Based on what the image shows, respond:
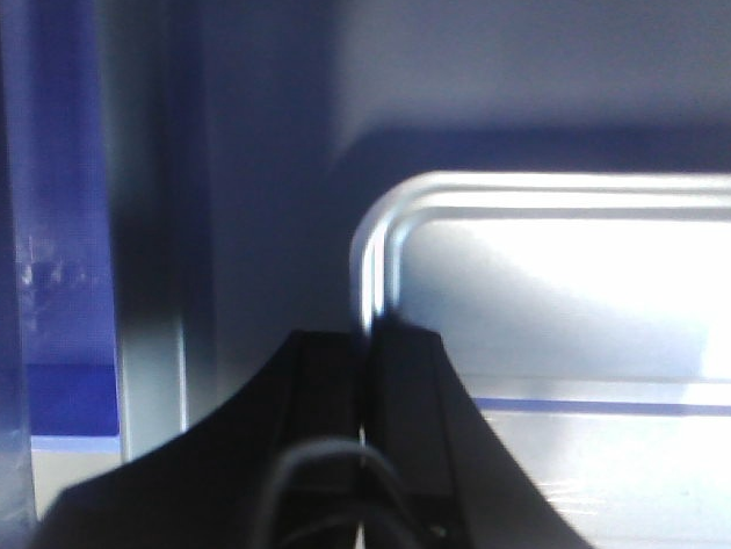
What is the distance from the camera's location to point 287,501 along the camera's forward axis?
0.075 meters

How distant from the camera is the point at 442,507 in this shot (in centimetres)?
7.2

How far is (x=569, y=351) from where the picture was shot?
0.449 feet

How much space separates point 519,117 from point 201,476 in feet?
0.316

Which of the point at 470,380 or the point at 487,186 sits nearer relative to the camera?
the point at 487,186

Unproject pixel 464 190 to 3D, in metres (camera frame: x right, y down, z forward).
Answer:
(0.020, -0.017, 0.117)

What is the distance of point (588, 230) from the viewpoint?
0.128m

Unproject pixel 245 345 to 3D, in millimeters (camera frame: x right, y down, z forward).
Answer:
(-29, 17, 140)

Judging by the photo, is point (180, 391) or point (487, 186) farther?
point (180, 391)

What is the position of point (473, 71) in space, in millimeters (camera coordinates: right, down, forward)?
(23, -44, 122)

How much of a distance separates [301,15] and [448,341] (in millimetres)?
80

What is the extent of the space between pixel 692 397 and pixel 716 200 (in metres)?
0.048

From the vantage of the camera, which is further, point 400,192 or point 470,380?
point 470,380

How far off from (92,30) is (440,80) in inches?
3.00

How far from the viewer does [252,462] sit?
7.2cm

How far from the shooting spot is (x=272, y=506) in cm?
7.1

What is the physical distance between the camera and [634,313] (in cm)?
13.4

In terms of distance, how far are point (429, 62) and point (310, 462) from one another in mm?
85

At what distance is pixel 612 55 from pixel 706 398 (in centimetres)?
8.3

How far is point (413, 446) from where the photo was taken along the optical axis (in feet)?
0.269

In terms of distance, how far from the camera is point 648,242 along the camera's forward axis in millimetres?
128
